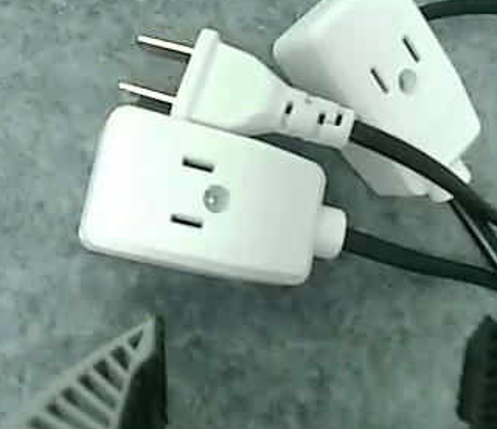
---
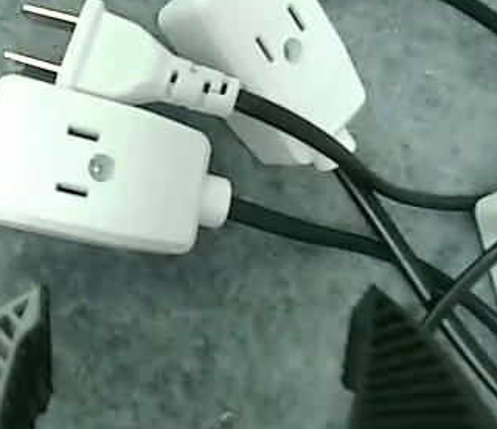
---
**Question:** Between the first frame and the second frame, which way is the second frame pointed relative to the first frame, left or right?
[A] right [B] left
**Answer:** A

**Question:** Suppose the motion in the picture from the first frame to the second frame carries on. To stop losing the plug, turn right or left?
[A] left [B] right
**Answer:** A

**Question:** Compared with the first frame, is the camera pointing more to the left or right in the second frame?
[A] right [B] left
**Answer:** A

